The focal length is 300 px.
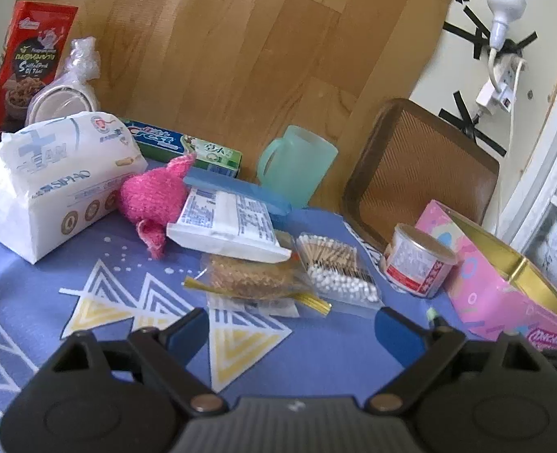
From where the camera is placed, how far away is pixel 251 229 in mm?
205

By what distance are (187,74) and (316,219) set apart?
300 millimetres

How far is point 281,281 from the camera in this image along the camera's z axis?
190mm

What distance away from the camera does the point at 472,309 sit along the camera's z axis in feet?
0.917

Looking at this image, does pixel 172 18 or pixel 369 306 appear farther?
pixel 172 18

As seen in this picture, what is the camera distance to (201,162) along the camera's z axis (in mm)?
407

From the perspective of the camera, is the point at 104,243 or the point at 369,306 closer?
the point at 104,243

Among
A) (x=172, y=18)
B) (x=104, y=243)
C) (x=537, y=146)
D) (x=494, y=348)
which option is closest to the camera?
(x=494, y=348)

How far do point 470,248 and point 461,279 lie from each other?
42 millimetres

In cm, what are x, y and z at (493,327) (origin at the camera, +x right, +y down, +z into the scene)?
(24.3, 11.2, 26.6)

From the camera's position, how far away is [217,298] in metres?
0.197

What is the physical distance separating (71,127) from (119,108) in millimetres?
292

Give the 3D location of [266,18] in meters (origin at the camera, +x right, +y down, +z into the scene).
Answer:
(-0.023, -0.319, 0.386)

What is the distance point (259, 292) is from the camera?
7.37 inches

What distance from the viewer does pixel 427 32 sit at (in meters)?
0.409

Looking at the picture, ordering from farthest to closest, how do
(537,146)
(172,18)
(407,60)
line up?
1. (537,146)
2. (407,60)
3. (172,18)

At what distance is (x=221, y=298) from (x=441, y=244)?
0.913 feet

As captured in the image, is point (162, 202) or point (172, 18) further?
point (172, 18)

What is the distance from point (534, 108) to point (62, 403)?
880mm

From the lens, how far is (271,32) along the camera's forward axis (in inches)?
15.73

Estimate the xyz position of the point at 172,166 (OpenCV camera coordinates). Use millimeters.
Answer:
(-87, -49, 236)

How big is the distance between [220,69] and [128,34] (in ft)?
0.554

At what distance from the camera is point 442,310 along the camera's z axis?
29.1 centimetres
